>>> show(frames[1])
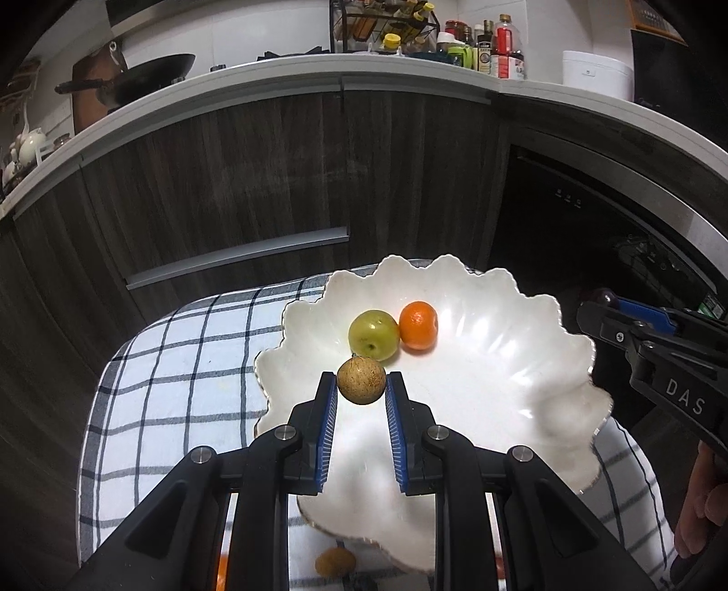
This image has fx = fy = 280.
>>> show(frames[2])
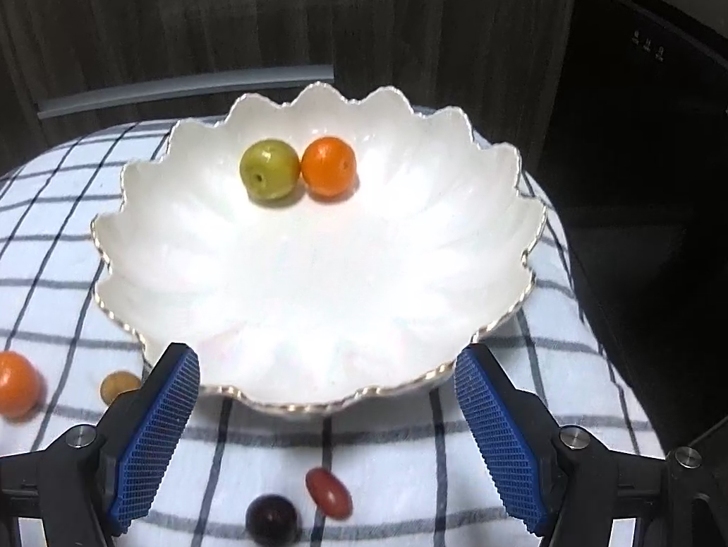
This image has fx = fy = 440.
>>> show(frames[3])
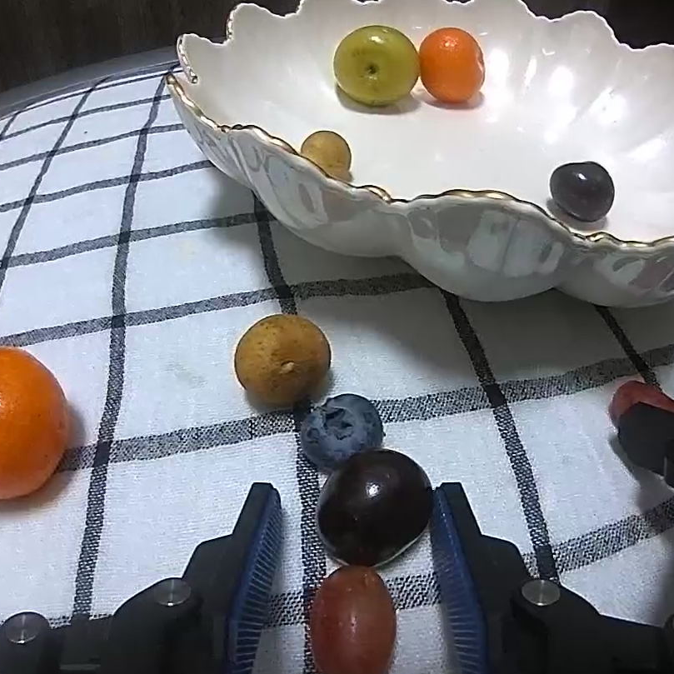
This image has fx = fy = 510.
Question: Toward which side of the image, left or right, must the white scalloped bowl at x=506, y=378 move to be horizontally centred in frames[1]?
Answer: Left

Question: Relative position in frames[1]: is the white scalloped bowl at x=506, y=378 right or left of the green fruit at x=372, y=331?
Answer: Right

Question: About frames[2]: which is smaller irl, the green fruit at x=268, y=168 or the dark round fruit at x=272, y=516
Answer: The dark round fruit

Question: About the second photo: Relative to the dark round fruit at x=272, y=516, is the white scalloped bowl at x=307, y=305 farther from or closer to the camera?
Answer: Farther

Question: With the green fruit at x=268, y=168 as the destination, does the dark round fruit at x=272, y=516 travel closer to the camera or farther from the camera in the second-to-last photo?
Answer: Farther

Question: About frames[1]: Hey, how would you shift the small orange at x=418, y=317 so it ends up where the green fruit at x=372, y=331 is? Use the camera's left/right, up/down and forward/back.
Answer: Left 4.3 cm, down 1.2 cm, back 1.2 cm

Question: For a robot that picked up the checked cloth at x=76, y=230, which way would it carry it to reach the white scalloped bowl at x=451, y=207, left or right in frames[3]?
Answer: Right

